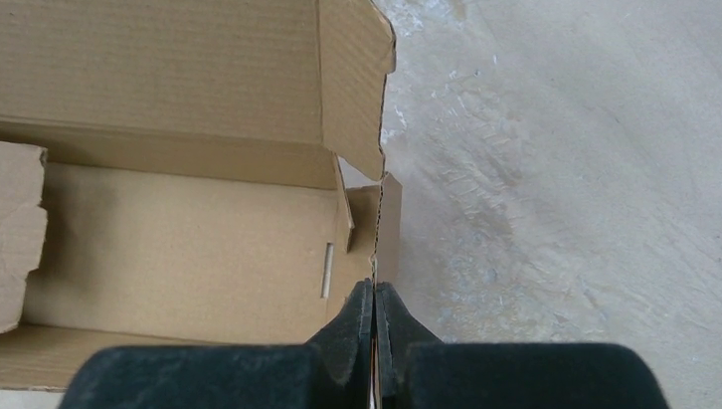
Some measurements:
**Question:** From the camera, how far is the spot at pixel (445,166)?
A: 95 millimeters
B: 238 millimeters
C: 150 millimeters
D: 60 millimeters
**Answer:** B: 238 millimeters

**Question:** Roughly how far is the spot at pixel (445,166) from the spot at pixel (529,62) in the actual scene?
A: 78 millimeters
B: 166 millimeters
C: 114 millimeters
D: 242 millimeters
**Answer:** A: 78 millimeters

**Question:** I want to know how far the spot at pixel (513,156) is from the camera.
A: 233 millimeters
B: 115 millimeters
**Answer:** A: 233 millimeters

**Question:** Depth estimate for the spot at pixel (529,62), please.
A: 431 millimeters
B: 241 millimeters
C: 770 millimeters
**Answer:** B: 241 millimeters

**Question:** What is the depth value of the spot at pixel (73,126)?
A: 394 millimeters
B: 199 millimeters
**Answer:** B: 199 millimeters

**Question:** Estimate the camera's range to the spot at pixel (541,276).
A: 39 millimeters
B: 123 millimeters
C: 69 millimeters
D: 219 millimeters
**Answer:** D: 219 millimeters

